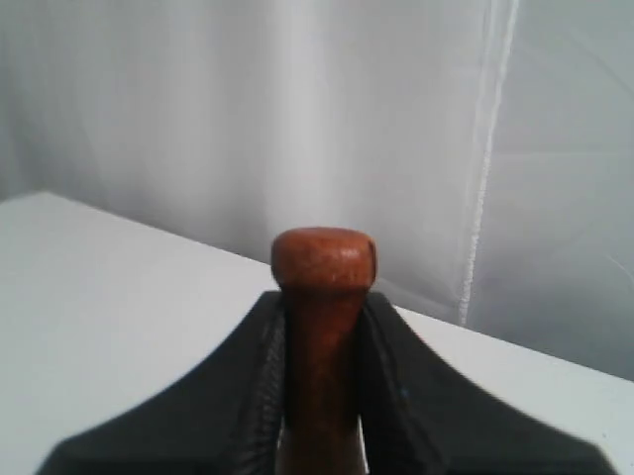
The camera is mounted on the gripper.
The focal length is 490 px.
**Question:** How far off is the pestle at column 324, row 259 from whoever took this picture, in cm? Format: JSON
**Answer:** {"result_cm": 10.5}

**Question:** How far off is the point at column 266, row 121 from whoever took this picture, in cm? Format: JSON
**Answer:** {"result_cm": 60.7}

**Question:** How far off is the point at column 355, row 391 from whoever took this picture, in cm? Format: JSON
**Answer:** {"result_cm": 7.3}

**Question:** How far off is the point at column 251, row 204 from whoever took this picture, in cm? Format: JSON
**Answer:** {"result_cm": 67.5}

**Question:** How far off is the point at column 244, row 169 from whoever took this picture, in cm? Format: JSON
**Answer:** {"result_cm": 66.0}

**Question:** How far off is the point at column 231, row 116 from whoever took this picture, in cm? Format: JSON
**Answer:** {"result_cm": 64.0}

